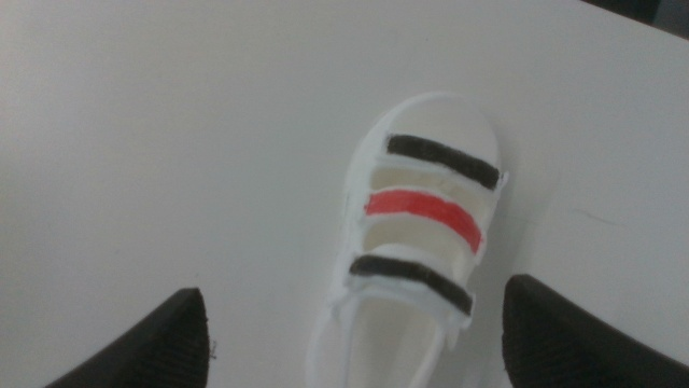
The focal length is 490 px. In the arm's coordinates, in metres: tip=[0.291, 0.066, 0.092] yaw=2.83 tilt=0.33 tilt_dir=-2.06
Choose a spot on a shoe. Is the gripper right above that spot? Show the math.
Shoe: pixel (415, 227)
Going straight down, the gripper lands at: (352, 291)
Error right in the picture ≈ 0.020 m
Error up in the picture ≈ 0.018 m
Picture right, in the arm's axes = (cos(yaw), sin(yaw)) = (cos(2.83), sin(2.83)) = (-0.952, 0.307)
Picture up, in the arm's axes = (-sin(yaw), cos(yaw)) = (-0.307, -0.952)
Move = error right × picture right + error up × picture up = 0.020 × (-0.952, 0.307) + 0.018 × (-0.307, -0.952) = (-0.025, -0.011) m
Goal = tip + move = (0.291, 0.066) + (-0.025, -0.011) = (0.266, 0.055) m
Length of the move = √((-0.025)² + (-0.011)²) = 0.027 m
Lined up (within 0.02 m)? 0.027 ≥ 0.02, so no
